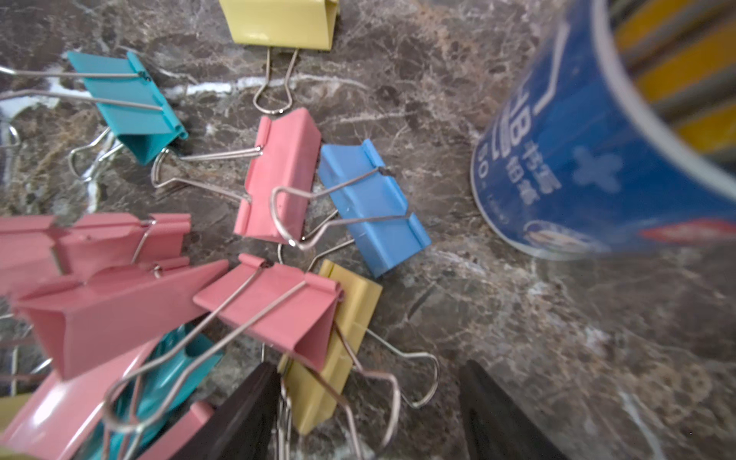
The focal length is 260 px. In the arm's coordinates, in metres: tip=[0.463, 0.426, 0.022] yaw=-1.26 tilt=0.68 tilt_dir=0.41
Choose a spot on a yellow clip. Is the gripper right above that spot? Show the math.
Yellow clip: pixel (334, 342)
Where the gripper would land: (368, 369)
Offset right in the image ≈ -0.012 m
Offset up in the image ≈ 0.012 m
Image right, in the arm's axes = (cos(yaw), sin(yaw)) = (cos(-1.26), sin(-1.26)) = (0.306, -0.952)
Image up, in the arm's axes = (-sin(yaw), cos(yaw)) = (0.952, 0.306)
Move = offset right · image right + offset up · image up = -0.012 · (0.306, -0.952) + 0.012 · (0.952, 0.306) = (0.008, 0.015) m
Target = tip + move = (0.463, 0.426) + (0.008, 0.015) = (0.471, 0.441) m
Length of the move = √(0.008² + 0.015²) = 0.017 m
Lined up (within 0.02 m)? 0.017 < 0.02, so yes
